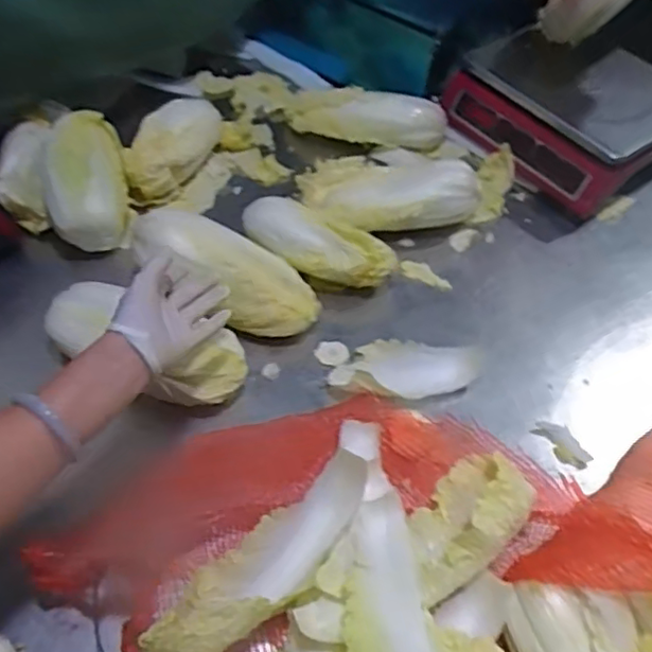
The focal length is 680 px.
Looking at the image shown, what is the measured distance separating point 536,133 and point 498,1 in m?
0.271

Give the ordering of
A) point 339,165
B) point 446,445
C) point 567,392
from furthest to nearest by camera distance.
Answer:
1. point 339,165
2. point 567,392
3. point 446,445

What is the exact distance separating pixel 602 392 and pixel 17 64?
0.819 metres

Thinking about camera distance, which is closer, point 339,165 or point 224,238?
point 224,238

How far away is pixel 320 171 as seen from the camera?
949 mm

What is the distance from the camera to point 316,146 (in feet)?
3.371

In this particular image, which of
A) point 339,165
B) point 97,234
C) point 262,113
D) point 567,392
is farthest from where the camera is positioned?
point 262,113

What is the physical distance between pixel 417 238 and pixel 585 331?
0.818 ft

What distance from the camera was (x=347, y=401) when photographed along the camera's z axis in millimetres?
743

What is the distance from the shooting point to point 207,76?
1.124 m

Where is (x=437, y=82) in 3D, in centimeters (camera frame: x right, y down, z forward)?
(17.4, -38.2, 106.0)

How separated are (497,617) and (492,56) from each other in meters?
0.809

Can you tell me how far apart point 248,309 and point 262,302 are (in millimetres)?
18

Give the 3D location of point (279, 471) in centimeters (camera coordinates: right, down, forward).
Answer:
(-4.7, 14.7, 68.6)

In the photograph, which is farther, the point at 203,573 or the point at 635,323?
the point at 635,323

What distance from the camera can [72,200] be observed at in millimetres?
884

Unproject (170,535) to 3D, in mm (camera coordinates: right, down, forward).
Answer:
(-148, 200, 643)

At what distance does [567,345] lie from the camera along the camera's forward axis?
81.9 centimetres

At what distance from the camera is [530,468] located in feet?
2.116

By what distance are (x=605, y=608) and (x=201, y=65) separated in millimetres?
999

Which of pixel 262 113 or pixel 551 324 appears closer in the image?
pixel 551 324

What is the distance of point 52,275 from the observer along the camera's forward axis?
873 mm

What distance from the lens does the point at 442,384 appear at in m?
0.767
